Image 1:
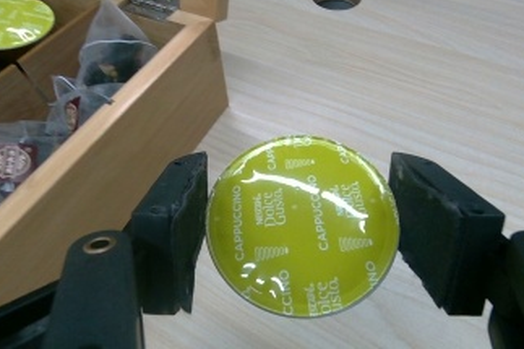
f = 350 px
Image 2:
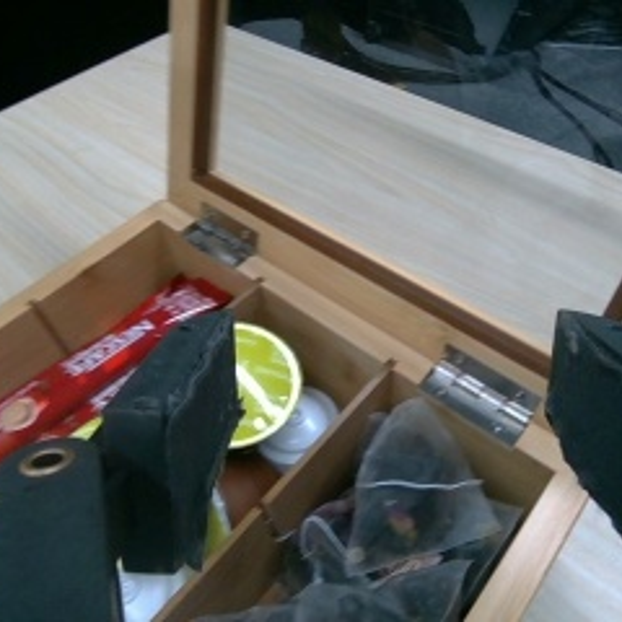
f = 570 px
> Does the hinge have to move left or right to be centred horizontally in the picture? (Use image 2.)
Left
